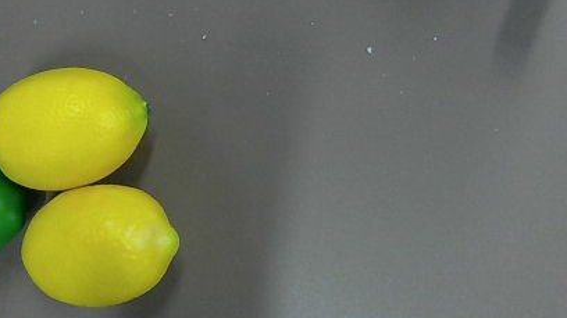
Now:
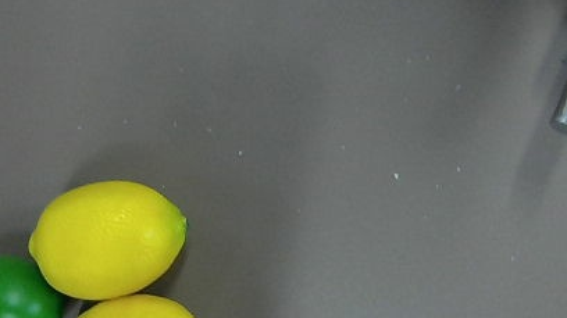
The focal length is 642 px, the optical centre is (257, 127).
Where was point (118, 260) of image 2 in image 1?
[74, 144]
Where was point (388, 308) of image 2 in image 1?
[366, 190]
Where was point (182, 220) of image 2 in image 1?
[142, 103]
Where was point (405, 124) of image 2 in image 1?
out of view
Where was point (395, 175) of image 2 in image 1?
[369, 49]
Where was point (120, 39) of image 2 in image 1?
out of view
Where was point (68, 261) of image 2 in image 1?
[21, 147]
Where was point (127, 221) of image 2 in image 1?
[81, 103]
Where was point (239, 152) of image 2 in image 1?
[203, 35]
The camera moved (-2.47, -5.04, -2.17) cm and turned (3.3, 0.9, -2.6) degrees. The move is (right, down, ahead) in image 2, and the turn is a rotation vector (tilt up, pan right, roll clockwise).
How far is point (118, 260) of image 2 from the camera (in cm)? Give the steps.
In image 1: (74, 144)
Lens distortion: small
With the camera's turn undone = (74, 144) rotated by (-3.3, -0.9, 2.6) degrees = (61, 173)
Shift in y = 173 - 260 = -87 px
Pixels from centre = 173 - 127 = 46 px
Depth = (focal length · move down - pixels from centre · move ahead) / shift = (642 · (-5.04) - 46 · (-2.17)) / (-87) = (-3235.68 - (-99.82)) / (-87) = -3135.86 / (-87) = 36.0 cm
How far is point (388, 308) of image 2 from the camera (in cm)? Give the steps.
In image 1: (366, 190)
Lens distortion: small
With the camera's turn undone = (366, 190) rotated by (-3.3, -0.9, 2.6) degrees = (353, 232)
Shift in y = 232 - 308 = -76 px
Pixels from centre = 232 - 127 = 105 px
Depth = (focal length · move down - pixels from centre · move ahead) / shift = (642 · (-5.04) - 105 · (-2.17)) / (-76) = (-3235.68 - (-227.85)) / (-76) = -3007.83 / (-76) = 39.6 cm
